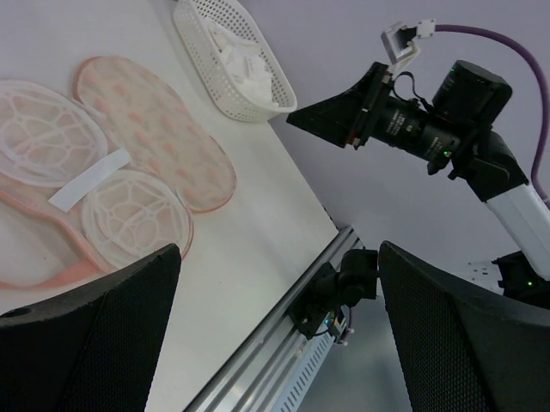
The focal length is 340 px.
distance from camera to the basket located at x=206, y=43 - 70.6 cm
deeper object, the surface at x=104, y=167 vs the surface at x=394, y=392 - the surface at x=394, y=392
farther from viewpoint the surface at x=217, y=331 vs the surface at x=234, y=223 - the surface at x=234, y=223
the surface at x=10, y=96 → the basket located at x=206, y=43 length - 40.8 cm
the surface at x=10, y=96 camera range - 40.2 cm
